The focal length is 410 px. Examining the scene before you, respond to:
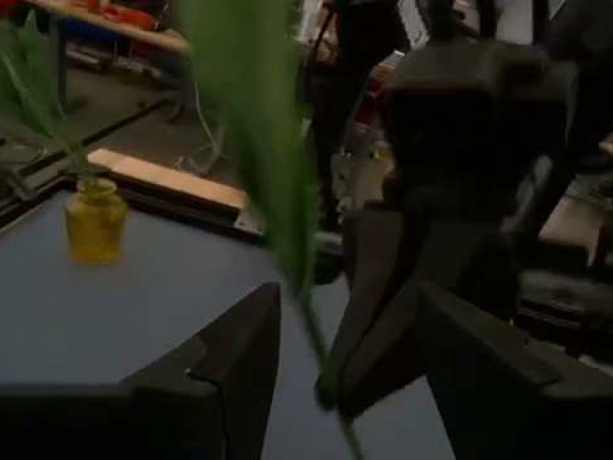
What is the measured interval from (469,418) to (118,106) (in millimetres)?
3941

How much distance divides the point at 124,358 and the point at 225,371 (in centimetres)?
42.6

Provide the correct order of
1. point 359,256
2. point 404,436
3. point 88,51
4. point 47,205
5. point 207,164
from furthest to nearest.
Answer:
point 88,51 → point 207,164 → point 47,205 → point 404,436 → point 359,256

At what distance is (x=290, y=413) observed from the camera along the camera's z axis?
1.407 feet

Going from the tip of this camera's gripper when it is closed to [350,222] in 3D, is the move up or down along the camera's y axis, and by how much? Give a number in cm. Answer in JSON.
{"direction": "up", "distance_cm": 2.3}

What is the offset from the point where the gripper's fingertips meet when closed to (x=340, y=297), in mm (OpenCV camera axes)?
(38, 81, 512)

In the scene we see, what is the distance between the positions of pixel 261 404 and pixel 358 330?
6.1 centimetres

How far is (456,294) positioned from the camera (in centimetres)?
14.5

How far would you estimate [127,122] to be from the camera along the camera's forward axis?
3.282 metres

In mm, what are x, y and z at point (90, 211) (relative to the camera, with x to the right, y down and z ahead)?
(-267, -23, 513)

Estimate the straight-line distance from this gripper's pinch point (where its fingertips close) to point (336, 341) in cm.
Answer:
3.4

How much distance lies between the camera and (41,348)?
16.42 inches

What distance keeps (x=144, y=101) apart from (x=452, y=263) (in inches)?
160.44

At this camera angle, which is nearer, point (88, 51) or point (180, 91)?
point (180, 91)

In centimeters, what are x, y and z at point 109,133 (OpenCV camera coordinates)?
(-141.6, -69.2, 299.1)

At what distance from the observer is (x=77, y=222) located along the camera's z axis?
1.694 ft

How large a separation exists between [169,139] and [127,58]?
5.571 feet

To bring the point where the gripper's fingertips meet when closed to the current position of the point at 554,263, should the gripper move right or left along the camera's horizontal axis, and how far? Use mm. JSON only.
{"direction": "right", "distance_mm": 81}

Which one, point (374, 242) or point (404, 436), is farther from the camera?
point (404, 436)

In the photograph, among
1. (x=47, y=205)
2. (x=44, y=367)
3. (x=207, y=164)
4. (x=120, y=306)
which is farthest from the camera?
(x=207, y=164)

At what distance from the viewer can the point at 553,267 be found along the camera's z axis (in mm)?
153

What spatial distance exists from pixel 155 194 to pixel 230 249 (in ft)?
0.586

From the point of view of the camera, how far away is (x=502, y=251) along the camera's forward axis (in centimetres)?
14.8

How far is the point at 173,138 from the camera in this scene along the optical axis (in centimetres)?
323.9

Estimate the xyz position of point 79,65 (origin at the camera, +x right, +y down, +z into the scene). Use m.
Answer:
(-2.244, -1.624, 4.122)

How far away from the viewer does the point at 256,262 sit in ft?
2.124

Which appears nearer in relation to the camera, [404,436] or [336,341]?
[336,341]
